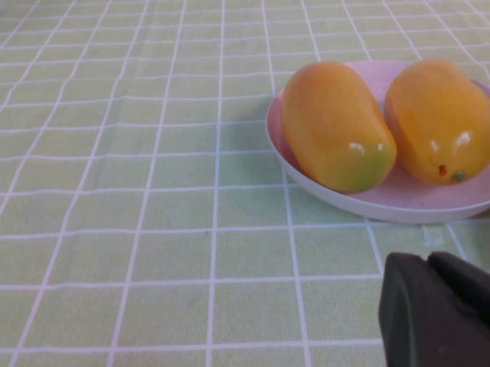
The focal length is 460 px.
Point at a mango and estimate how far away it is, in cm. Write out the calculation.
Location: (338, 135)
Edges: (291, 150), (378, 106)
Size in the image = √((378 - 291)² + (150 - 106)²) = 97 px
Physical size ≈ 6.0 cm
Depth = focal length × physical size / size in the image = 460 × 6.0 / 97 = 28.5 cm
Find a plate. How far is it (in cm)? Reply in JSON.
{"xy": [402, 199], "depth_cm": 30.1}
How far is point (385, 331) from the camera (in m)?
0.109
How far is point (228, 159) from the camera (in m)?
0.344
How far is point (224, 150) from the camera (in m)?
0.353
